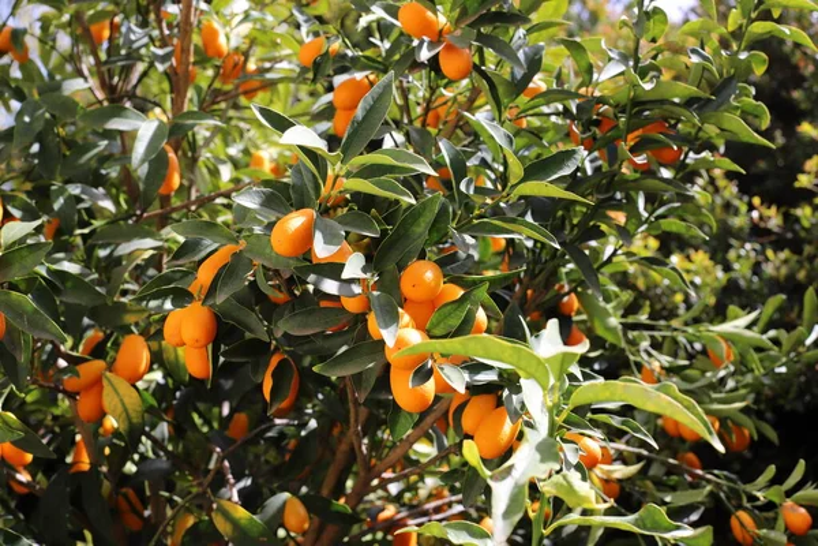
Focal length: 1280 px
which farther the tree branch located at (194, 202) or the orange oval fruit located at (269, 382): the tree branch
the green leaf located at (488, 354) vs the cluster of orange fruit located at (198, 317) nearer: the green leaf
farther item, point (10, 47) vs the glossy dark green leaf located at (368, 118): point (10, 47)
greater camera distance (point (402, 381), point (809, 396)): point (809, 396)
point (423, 367) depth: 28 inches
straight-line distance the glossy dark green leaf located at (368, 118) to the orange oval fruit located at (269, 382): 8 inches
the tree branch located at (194, 202) → the cluster of orange fruit located at (198, 317) length: 10 inches
